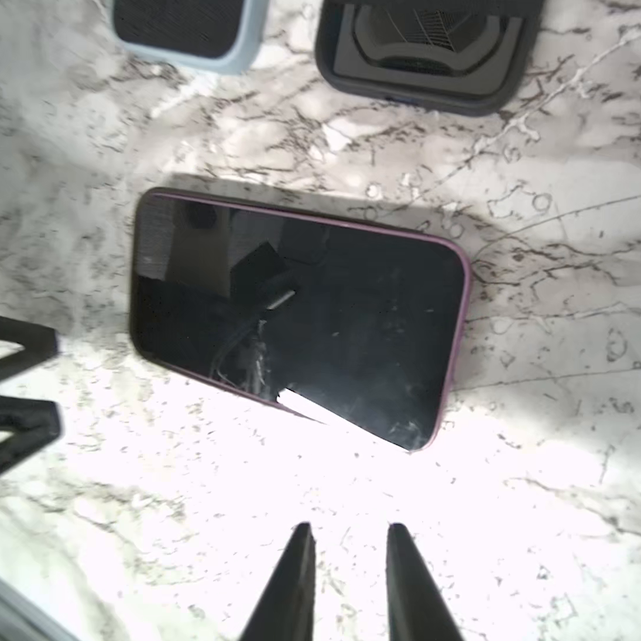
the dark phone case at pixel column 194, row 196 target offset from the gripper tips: 65 mm to the left, 58 mm up, 111 mm forward
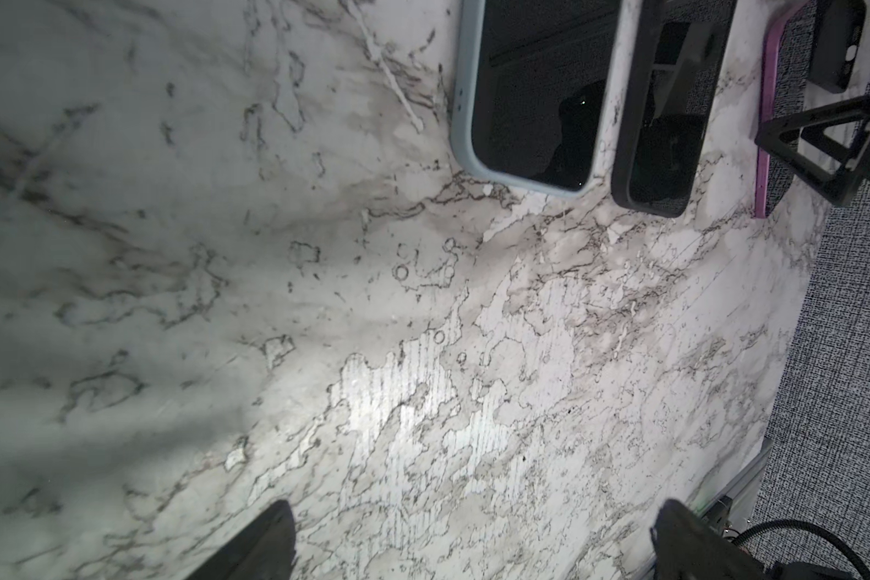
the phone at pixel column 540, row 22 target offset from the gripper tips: 27 mm to the right, 115 mm up, 100 mm forward
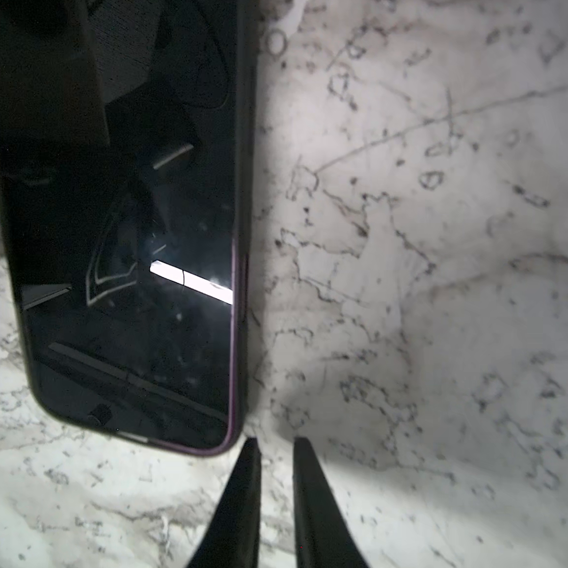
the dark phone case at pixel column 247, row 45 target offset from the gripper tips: 6 mm to the left, 97 mm up, 30 mm forward
